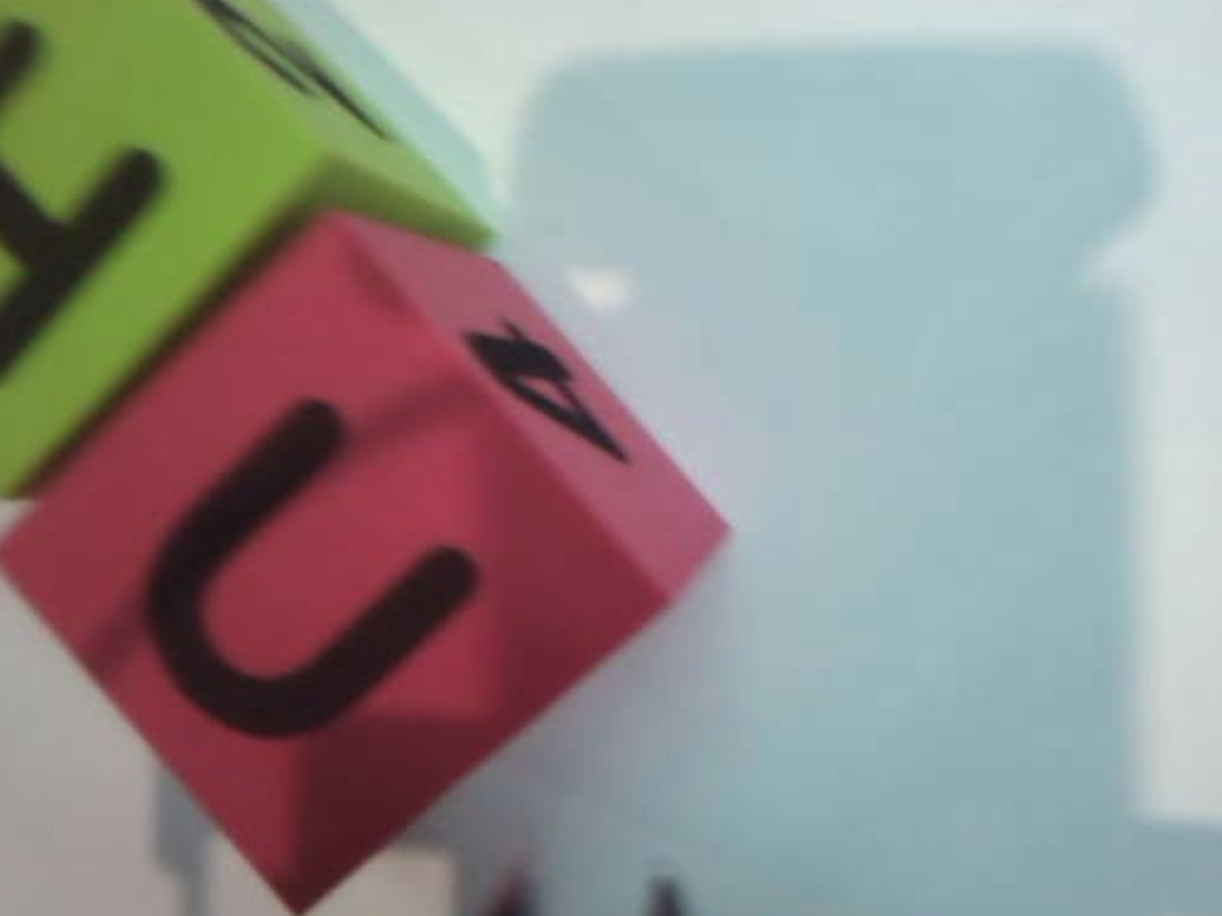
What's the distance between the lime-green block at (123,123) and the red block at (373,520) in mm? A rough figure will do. About 48 millimeters.
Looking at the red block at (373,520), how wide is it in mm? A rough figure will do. roughly 66 millimeters
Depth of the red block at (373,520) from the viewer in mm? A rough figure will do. I'd estimate 106 millimeters.
